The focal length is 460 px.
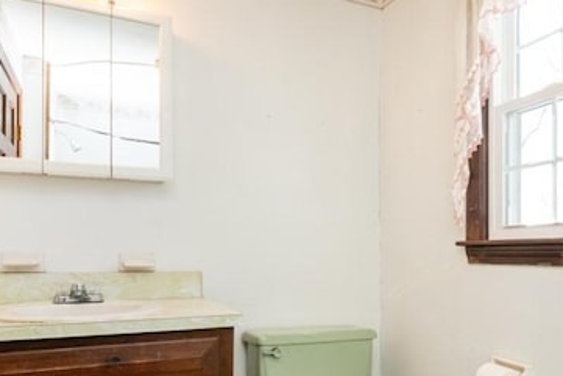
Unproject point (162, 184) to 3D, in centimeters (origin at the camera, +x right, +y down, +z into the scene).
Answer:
(-46, 0, 187)

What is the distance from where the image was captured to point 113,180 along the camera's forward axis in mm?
1802

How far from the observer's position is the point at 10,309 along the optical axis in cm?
140

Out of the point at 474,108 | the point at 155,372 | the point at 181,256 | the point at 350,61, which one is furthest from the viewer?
the point at 350,61

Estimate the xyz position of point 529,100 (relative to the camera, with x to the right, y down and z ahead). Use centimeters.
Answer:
(82, -28, 149)

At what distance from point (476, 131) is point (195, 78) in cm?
112

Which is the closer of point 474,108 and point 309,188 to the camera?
point 474,108

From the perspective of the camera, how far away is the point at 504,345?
1.42 meters

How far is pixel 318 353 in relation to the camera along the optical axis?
175cm

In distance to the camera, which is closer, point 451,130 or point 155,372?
point 155,372

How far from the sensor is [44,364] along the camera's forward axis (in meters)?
1.15

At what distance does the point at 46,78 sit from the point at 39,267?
0.67 metres

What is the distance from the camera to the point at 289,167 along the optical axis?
2.08 m

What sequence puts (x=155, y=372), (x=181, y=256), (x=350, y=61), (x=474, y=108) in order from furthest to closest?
(x=350, y=61) > (x=181, y=256) > (x=474, y=108) > (x=155, y=372)

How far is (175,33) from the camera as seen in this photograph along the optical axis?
1.97 m

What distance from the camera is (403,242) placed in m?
2.00

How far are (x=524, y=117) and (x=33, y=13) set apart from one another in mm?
1734

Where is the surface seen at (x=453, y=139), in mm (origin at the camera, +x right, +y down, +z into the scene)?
(660, -180, 1747)

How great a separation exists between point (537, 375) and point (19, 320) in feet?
4.81

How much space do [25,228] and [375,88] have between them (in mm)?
1609

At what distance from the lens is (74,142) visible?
174 centimetres

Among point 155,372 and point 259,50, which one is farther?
point 259,50

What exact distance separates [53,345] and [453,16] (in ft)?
5.74
